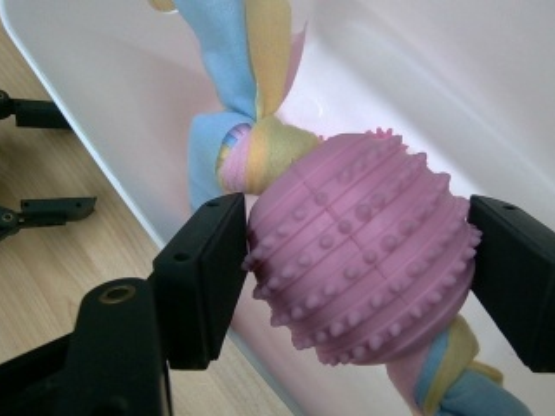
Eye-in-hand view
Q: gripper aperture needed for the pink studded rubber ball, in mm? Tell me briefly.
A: About 48 millimeters.
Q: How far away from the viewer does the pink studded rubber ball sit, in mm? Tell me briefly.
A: About 79 millimeters.
